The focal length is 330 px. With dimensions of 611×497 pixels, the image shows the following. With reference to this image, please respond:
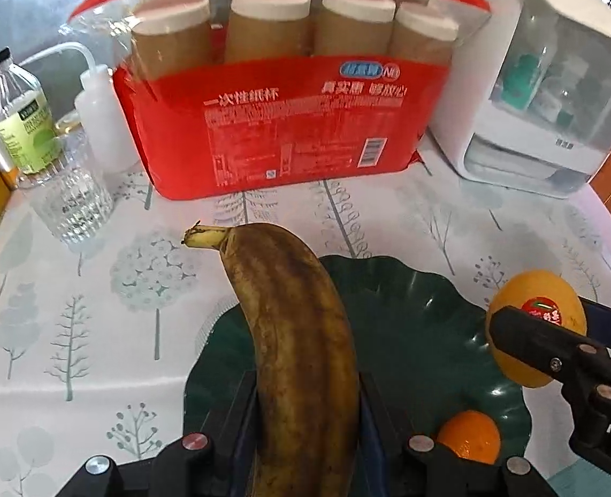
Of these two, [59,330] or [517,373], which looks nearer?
[517,373]

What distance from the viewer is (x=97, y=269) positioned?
259 mm

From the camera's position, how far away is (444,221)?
319 millimetres

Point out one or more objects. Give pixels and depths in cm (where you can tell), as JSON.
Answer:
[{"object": "brown overripe banana", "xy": [299, 374], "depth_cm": 9.5}, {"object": "dark green plate", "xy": [417, 321], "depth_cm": 23.7}, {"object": "glass", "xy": [69, 203]}]

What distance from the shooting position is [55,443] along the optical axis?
163mm

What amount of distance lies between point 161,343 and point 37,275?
171 millimetres

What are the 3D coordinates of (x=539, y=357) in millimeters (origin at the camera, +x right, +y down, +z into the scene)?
(86, 36, 93)

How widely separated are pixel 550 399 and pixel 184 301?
12.95 inches

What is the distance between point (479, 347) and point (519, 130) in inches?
9.08

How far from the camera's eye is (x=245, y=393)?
95mm

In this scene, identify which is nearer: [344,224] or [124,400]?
[124,400]

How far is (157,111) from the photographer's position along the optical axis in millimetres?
210

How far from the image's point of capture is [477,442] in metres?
0.157

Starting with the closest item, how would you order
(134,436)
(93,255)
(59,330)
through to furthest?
(134,436) → (59,330) → (93,255)

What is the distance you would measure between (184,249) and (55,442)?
199 millimetres

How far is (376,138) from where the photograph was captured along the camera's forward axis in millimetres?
299

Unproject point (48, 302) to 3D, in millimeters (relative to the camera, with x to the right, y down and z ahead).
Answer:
(-238, 40, 233)

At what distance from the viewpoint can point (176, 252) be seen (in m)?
0.274
